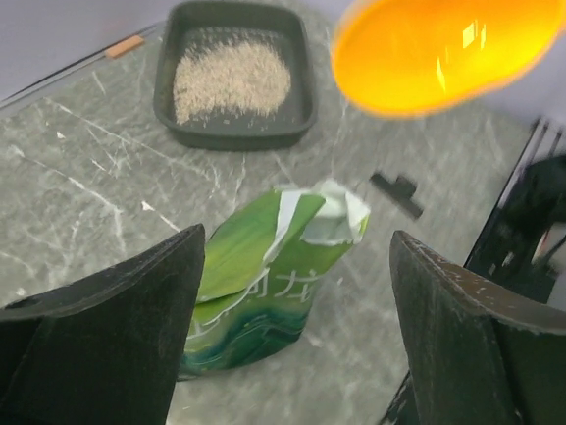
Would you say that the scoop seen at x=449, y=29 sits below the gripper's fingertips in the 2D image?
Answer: No.
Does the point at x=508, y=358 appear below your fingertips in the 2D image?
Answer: Yes.
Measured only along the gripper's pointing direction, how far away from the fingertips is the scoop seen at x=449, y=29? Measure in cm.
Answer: 9.5 cm.
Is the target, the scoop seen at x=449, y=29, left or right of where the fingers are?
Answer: Right.
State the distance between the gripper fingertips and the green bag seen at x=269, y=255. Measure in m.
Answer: 0.082 m.
